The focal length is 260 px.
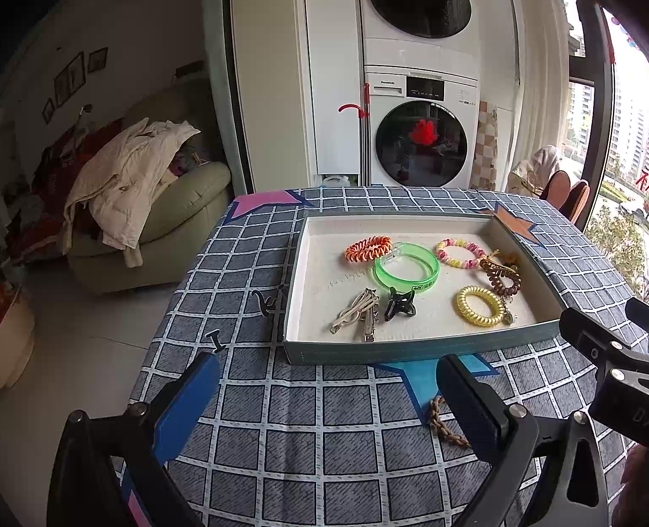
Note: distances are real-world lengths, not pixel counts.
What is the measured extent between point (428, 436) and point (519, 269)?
0.821 ft

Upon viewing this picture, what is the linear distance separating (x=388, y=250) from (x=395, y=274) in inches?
1.11

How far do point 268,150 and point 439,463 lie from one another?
3.677 feet

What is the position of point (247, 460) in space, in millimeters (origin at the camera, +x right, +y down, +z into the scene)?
(-57, 143, 143)

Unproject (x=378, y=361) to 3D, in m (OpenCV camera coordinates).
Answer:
(0.045, 0.081, 0.201)

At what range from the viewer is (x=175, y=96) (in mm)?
992

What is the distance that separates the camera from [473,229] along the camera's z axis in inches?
13.74

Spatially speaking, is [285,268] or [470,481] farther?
[285,268]

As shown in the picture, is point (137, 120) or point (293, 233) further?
point (137, 120)

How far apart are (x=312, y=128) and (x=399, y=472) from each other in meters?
1.376

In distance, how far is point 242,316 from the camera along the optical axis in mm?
261

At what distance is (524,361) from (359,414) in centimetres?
16.9

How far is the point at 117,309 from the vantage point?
1.029 meters

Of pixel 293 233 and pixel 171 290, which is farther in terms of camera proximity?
pixel 171 290

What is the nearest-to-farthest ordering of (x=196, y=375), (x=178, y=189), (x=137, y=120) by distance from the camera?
(x=196, y=375) < (x=178, y=189) < (x=137, y=120)

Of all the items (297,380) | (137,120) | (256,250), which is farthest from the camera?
(137,120)

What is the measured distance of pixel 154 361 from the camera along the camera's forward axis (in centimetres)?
21.1

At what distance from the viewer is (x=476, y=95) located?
0.952 metres

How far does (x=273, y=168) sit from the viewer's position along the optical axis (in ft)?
3.470

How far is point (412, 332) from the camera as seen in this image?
0.738 feet

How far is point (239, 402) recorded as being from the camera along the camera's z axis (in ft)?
0.600

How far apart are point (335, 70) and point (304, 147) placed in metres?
0.489

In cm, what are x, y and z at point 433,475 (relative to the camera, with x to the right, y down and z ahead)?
(7.7, 14.6, 12.3)
